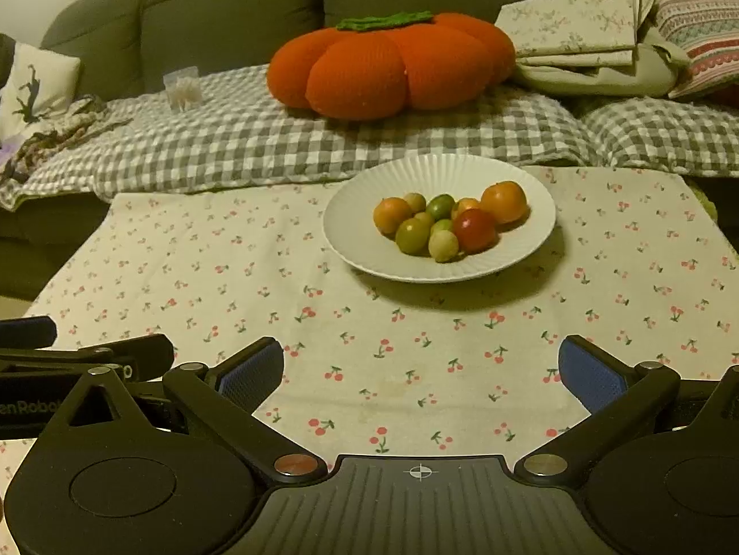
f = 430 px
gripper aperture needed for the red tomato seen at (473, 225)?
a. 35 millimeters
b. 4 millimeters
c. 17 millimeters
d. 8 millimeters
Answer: a.
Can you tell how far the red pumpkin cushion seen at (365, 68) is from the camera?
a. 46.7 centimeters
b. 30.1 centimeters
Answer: a.
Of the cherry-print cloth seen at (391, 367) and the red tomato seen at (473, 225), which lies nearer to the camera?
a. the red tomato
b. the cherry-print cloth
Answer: b.
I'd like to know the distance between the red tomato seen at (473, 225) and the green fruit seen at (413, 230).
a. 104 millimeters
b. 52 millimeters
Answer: b.
